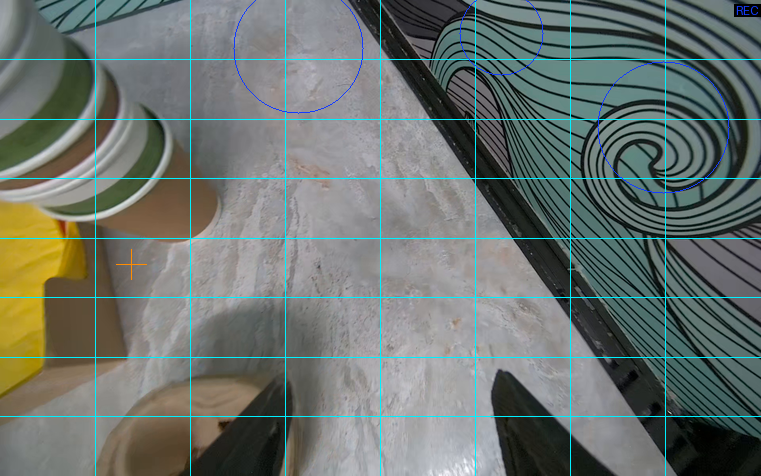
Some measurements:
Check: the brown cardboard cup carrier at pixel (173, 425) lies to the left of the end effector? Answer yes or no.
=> yes
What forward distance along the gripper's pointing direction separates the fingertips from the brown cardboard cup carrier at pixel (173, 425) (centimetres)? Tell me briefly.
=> 4.2 cm or so.
